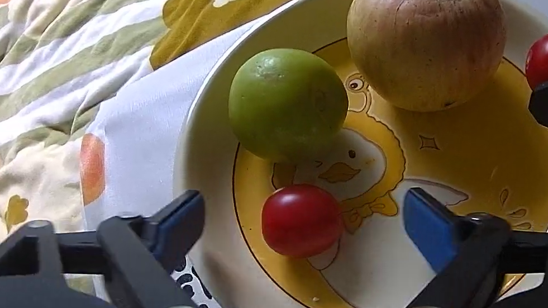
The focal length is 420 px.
Operator: For a two-finger grasp, how wide is the small red tomato? Use mm.
Robot: 33 mm
Operator: Ignore everything else; how wide is the green fruit? Use mm.
Robot: 54 mm
Operator: In the actual world, the brown apple seen at (x=425, y=37) is how far from the flowered quilt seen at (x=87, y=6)? Use mm.
Robot: 741 mm
Operator: checking depth order, the flowered quilt or the brown apple nearer the camera?
Robot: The brown apple
Operator: How far off is the green fruit seen at (x=289, y=104) from the small red tomato seen at (x=301, y=221)? Use mm.
Robot: 48 mm
